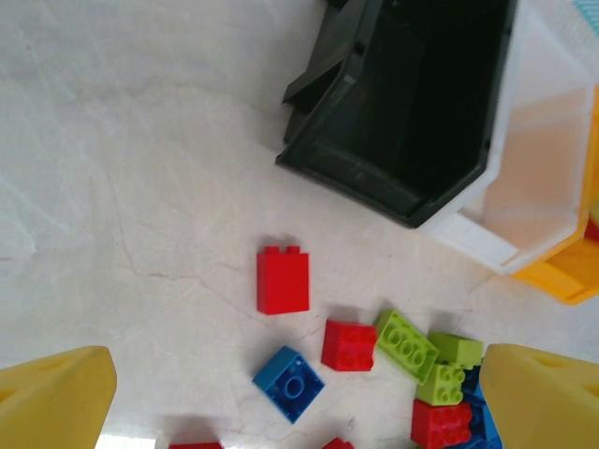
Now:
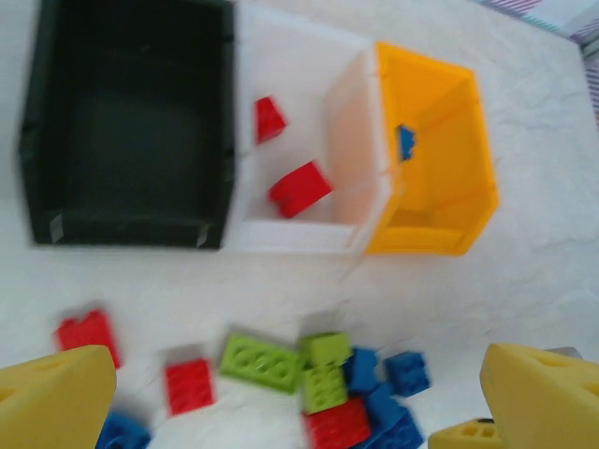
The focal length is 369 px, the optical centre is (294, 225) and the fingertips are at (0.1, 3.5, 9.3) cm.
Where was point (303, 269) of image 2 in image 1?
[447, 269]
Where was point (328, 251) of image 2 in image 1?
[487, 262]
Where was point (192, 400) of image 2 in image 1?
[356, 362]
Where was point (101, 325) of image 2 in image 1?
[302, 264]
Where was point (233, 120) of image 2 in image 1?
[496, 113]
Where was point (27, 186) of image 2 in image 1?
[323, 106]
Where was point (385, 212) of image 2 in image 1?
[554, 248]
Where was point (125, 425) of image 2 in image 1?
[307, 366]
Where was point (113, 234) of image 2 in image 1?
[348, 179]
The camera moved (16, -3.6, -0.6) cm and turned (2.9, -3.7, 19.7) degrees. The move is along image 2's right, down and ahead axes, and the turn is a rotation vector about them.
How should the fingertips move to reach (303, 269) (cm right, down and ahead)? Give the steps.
Same point in image 1: (447, 269)
Lens distortion: small
Corrected for the turn = (447, 269) rotated by (-2.9, 3.7, -19.7) degrees = (485, 229)
Parallax in x = 485 − 303 = 182 px
Pixels from centre = 485 − 294 = 191 px
Depth = (focal length × move right − pixels from centre × move ahead) / parallax = (369 × 16 − 191 × (-0.6)) / 182 = (5904 − (-114.6)) / 182 = 6018.6 / 182 = 33.1 cm
Right of the camera = (x − centre x) × depth / focal length = (303 − 294) × 33.1 / 369 = 0.8 cm
Down from the camera = (y − centre y) × depth / focal length = (269 − 225) × 33.1 / 369 = 3.9 cm
Offset = (right, down, depth) − fingertips = (0.8, 3.9, 33.1) − (0.1, 3.5, 9.3) = (0.7, 0.4, 23.8) cm
Between the fingers? no
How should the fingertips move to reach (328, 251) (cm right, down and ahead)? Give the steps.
Same point in image 1: (487, 262)
Lens distortion: small
Corrected for the turn = (487, 262) rotated by (-2.9, 3.7, -19.7) degrees = (523, 208)
Parallax in x = 523 − 328 = 195 px
Pixels from centre = 523 − 294 = 229 px
Depth = (focal length × move right − pixels from centre × move ahead) / parallax = (369 × 16 − 229 × (-0.6)) / 195 = (5904 − (-137.4)) / 195 = 6041.4 / 195 = 31.0 cm
Right of the camera = (x − centre x) × depth / focal length = (328 − 294) × 31.0 / 369 = 2.9 cm
Down from the camera = (y − centre y) × depth / focal length = (251 − 225) × 31.0 / 369 = 2.2 cm
Offset = (right, down, depth) − fingertips = (2.9, 2.2, 31.0) − (0.1, 3.5, 9.3) = (2.8, -1.3, 21.7) cm
Between the fingers? no
